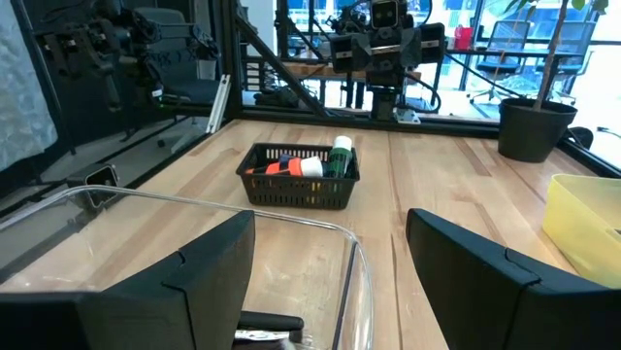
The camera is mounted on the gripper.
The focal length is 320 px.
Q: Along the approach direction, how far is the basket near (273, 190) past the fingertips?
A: 279 millimeters.
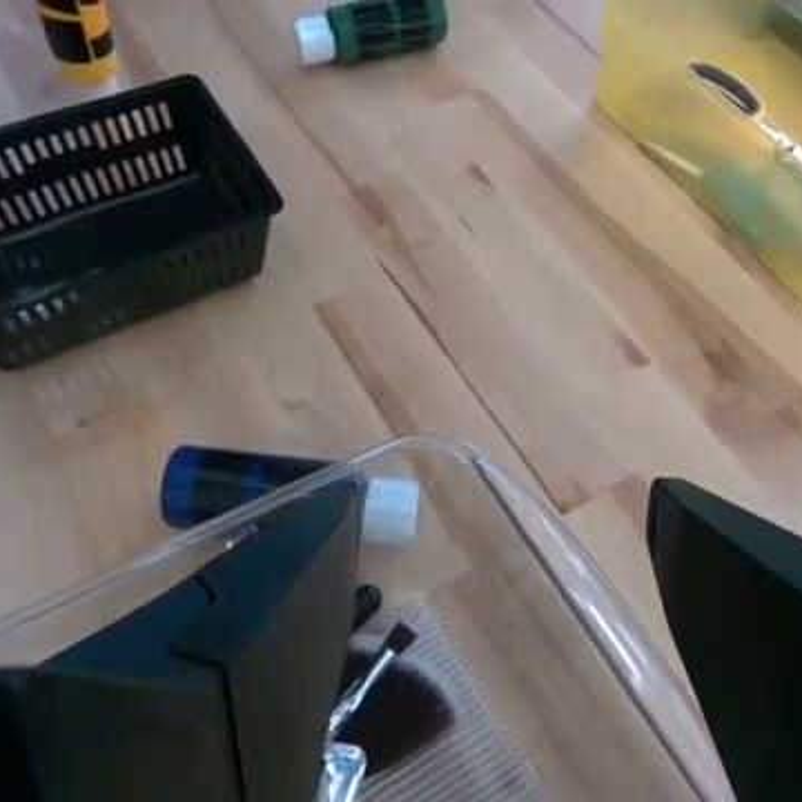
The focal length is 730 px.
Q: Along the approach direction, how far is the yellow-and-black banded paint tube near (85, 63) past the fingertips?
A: 348 millimeters.
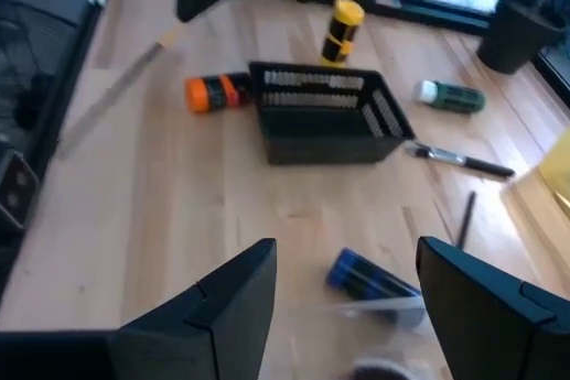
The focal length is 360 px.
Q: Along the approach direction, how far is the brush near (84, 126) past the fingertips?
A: 232 millimeters.
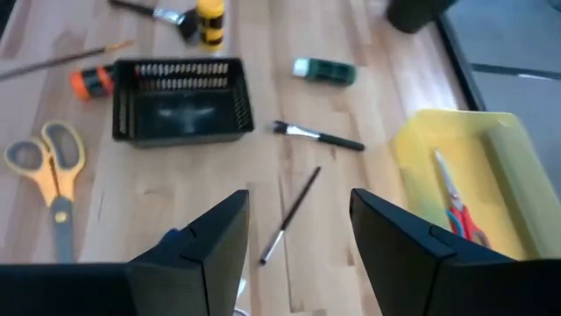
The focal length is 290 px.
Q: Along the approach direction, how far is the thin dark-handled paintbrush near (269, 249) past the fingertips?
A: 183 millimeters.
